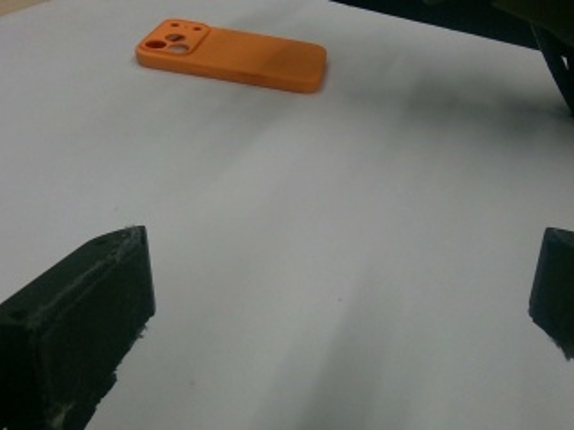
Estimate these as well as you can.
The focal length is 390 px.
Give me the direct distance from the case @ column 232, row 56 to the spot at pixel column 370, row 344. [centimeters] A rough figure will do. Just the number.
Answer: 26
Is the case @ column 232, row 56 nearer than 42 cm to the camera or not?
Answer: Yes
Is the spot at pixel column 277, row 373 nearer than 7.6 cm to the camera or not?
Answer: No
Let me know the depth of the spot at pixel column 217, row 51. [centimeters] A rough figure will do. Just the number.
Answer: 33
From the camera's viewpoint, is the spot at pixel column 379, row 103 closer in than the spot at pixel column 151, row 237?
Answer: No
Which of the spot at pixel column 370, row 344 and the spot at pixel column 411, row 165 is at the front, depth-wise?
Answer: spot at pixel column 370, row 344
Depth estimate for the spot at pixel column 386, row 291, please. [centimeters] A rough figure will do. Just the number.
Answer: 19
